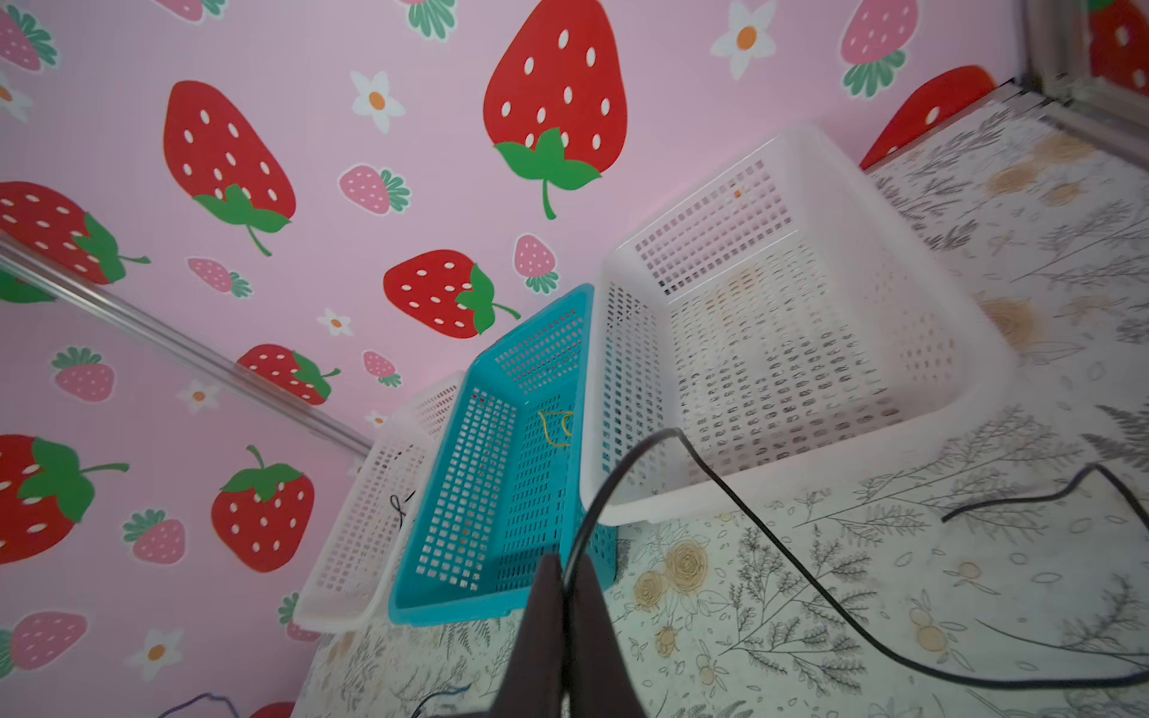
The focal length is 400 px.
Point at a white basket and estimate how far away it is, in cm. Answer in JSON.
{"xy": [353, 574], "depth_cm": 64.5}
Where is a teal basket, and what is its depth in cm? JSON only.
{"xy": [500, 512], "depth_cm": 54.1}
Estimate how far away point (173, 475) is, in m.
0.70
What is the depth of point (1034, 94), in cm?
38.0
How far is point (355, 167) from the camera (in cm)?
53.4
